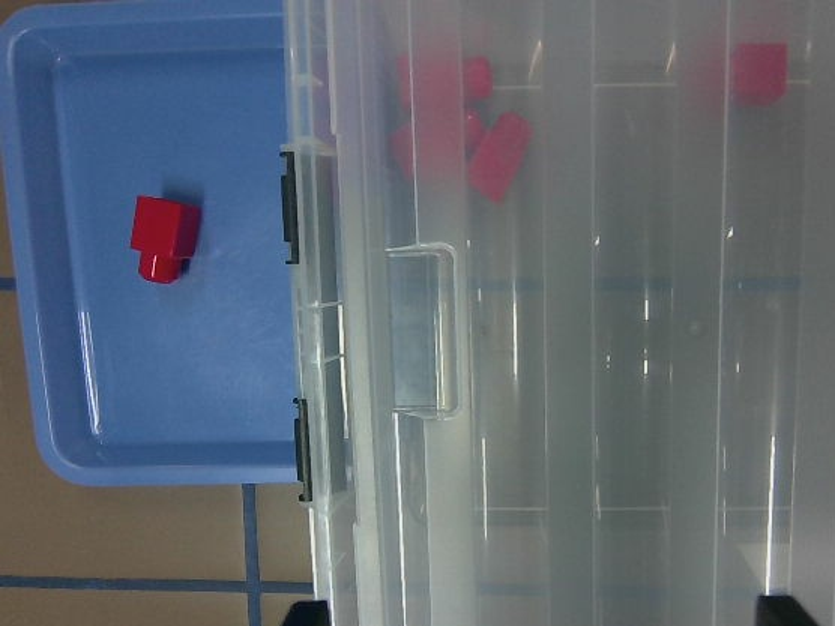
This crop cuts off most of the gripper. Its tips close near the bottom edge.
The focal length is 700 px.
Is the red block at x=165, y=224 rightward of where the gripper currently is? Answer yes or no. no
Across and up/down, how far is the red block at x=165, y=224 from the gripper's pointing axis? left 0.228 m / up 0.115 m
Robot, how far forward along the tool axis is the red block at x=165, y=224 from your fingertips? 0.318 m
